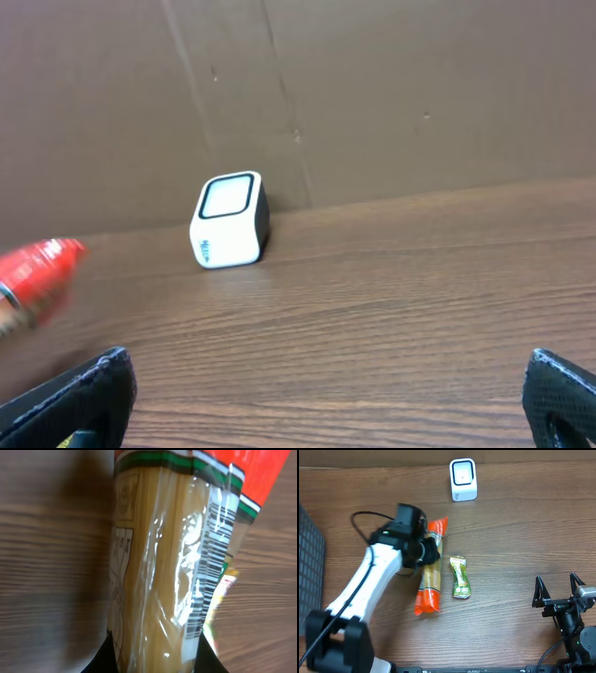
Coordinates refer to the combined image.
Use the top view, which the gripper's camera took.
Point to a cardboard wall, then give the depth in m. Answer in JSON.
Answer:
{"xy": [431, 86], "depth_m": 0.539}

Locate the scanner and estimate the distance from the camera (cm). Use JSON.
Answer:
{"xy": [228, 220], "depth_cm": 52.7}

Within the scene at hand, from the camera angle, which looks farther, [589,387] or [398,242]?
[398,242]

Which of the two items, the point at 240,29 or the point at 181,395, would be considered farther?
the point at 240,29

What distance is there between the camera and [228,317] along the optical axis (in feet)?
1.449

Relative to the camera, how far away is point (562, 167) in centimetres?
54.4

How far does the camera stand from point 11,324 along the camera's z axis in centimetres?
34.3

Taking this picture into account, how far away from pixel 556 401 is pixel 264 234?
0.509 m

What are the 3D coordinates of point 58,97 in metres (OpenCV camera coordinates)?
(-0.390, -0.207, 0.684)

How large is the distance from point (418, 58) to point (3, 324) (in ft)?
1.751

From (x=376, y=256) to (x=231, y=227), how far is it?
187 millimetres

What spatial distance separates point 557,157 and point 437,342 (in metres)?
0.375

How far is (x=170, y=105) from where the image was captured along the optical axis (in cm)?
64.3

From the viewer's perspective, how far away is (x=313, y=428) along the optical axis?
29.3 cm

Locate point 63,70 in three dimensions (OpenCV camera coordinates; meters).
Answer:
(-0.371, -0.243, 0.659)

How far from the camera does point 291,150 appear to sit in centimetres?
63.1

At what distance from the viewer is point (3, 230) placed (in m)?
0.859

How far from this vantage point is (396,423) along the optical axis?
0.279 meters

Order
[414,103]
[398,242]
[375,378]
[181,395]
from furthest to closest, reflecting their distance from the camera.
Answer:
[414,103]
[398,242]
[181,395]
[375,378]
